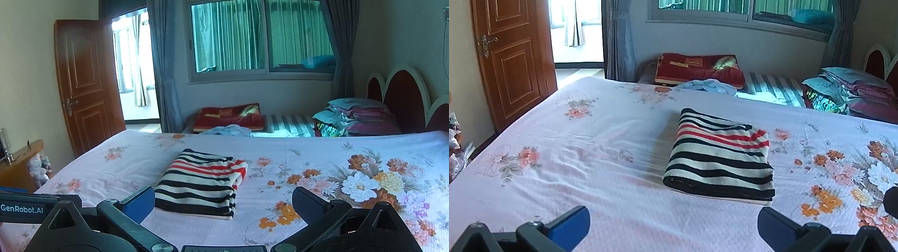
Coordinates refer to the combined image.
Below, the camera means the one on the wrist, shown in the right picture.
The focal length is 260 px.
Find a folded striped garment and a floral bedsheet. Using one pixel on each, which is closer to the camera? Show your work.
Folded striped garment: at (721, 160), depth ≈ 51.2 cm
Floral bedsheet: at (611, 154), depth ≈ 58.4 cm
Compare the depths: 51.2 < 58.4
Closer to the camera: folded striped garment
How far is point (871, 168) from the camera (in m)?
0.568
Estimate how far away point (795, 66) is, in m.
2.024
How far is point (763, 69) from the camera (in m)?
2.090
